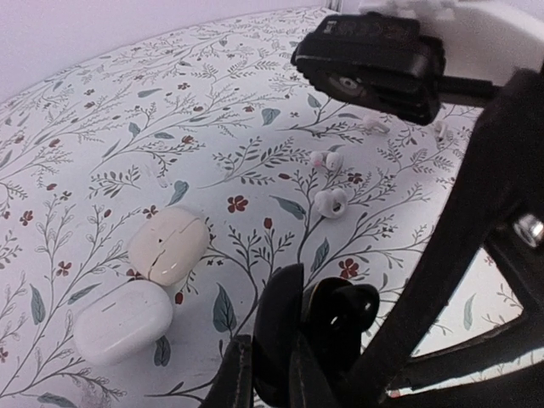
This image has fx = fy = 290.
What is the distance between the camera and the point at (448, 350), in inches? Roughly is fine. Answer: About 3 in
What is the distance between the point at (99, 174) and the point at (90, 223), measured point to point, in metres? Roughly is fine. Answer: About 0.06 m
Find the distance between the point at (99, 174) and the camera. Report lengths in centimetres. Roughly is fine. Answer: About 23 cm
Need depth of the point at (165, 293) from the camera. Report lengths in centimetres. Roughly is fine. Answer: About 16 cm
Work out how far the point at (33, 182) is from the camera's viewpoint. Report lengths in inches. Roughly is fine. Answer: About 9 in
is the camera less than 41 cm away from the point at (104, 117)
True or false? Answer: True
